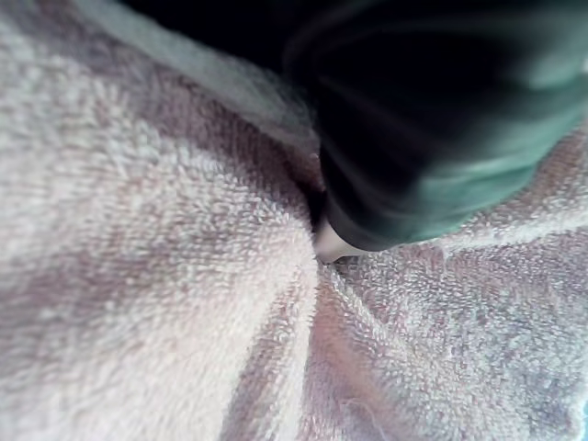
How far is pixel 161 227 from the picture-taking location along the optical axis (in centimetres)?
6.8

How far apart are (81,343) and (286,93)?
0.07 m

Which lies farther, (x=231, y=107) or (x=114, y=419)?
(x=231, y=107)

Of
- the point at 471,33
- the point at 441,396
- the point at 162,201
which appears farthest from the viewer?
the point at 441,396

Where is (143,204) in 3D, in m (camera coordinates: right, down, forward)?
(-0.036, -0.006, 0.065)

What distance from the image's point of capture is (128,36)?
0.06 meters

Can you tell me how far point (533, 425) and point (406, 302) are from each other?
5.6cm

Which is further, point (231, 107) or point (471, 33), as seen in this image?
point (231, 107)

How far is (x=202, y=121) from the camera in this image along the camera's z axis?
0.250 ft

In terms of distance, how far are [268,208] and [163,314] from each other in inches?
1.39

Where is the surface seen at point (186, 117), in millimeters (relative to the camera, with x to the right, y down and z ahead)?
(-30, -30, 73)

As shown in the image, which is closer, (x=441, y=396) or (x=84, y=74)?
(x=84, y=74)

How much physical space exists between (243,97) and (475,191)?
64 millimetres

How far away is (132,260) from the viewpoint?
63mm

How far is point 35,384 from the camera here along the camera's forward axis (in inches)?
1.81

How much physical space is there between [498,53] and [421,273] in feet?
0.23

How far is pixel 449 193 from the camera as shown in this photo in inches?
2.58

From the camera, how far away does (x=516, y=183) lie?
0.217ft

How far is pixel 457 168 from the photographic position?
0.06m

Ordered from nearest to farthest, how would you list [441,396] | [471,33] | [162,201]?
1. [471,33]
2. [162,201]
3. [441,396]

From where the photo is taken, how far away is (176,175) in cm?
7.1

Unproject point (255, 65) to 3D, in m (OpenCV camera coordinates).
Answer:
(-0.012, -0.043, 0.072)

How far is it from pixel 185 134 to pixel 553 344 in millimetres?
134
